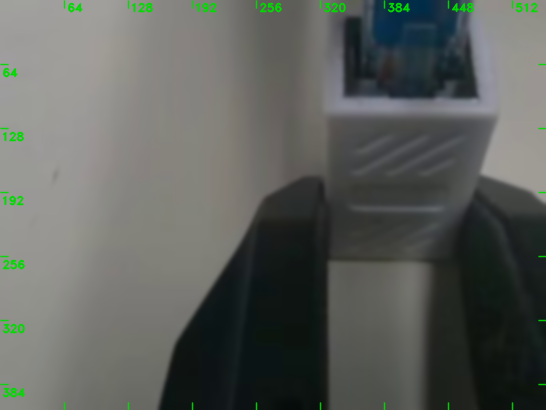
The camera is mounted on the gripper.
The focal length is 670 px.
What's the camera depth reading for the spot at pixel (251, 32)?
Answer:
Approximately 125 mm.
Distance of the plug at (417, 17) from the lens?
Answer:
69 mm from the camera.
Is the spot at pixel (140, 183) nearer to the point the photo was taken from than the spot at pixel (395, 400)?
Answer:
no
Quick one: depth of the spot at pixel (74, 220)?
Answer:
That's 110 mm.
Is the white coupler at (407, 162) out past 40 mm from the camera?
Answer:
yes
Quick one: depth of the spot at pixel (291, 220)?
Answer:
The camera is 79 mm from the spot at pixel (291, 220).
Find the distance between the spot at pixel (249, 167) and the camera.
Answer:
The spot at pixel (249, 167) sits about 111 mm away.
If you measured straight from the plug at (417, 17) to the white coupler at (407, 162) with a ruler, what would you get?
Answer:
I'd say 18 mm.
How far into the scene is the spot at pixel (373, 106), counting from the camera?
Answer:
The camera is 74 mm from the spot at pixel (373, 106).
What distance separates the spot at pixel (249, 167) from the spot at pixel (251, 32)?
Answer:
About 30 mm apart.
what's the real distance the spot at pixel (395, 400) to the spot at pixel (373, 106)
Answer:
I get 41 mm.
